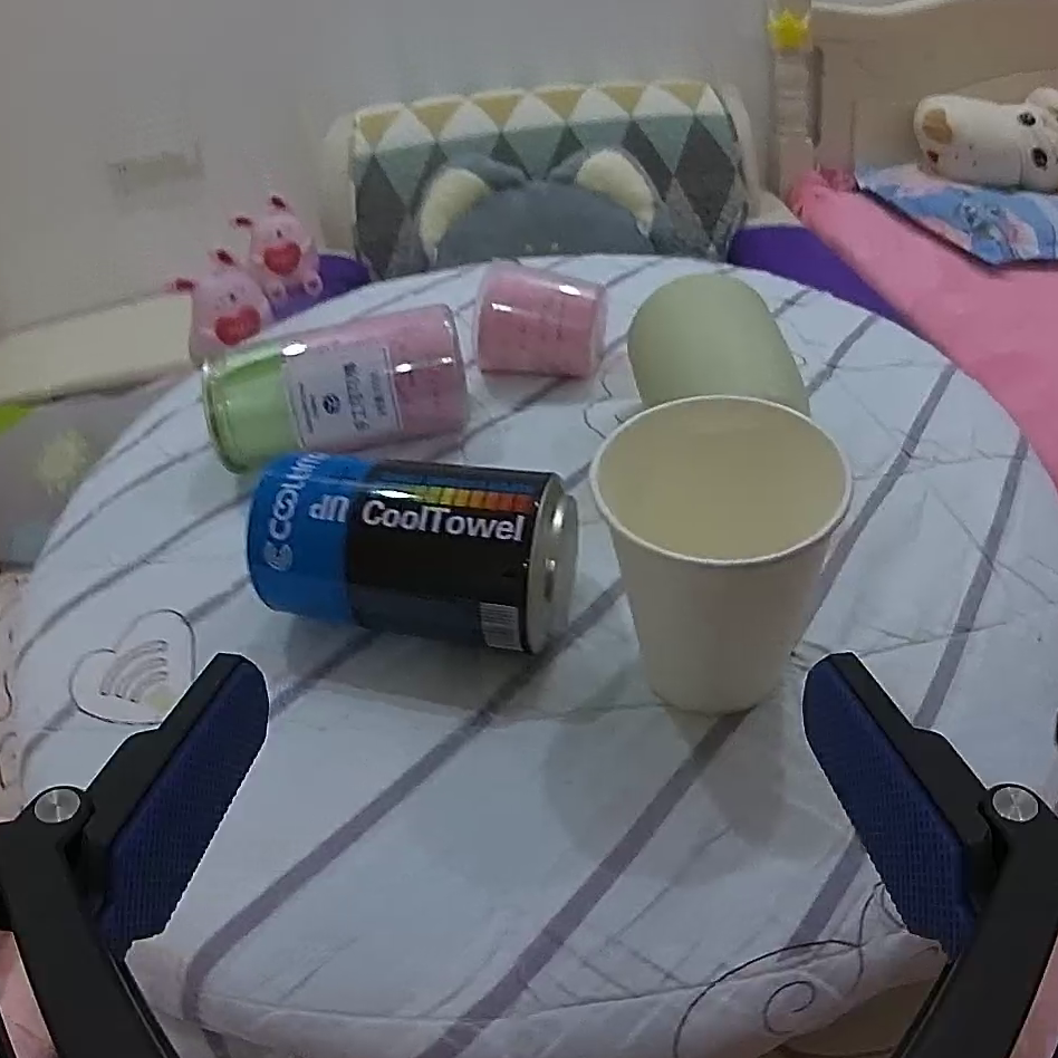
Input: To keep the pink roll from colliding with the green cup, which sideways direction in the image should it not be moved, left or right?
Output: right
Input: Which edge should a side-to-side scan start from, right or left, if the pink roll is meant to come after the green cup?
Output: right
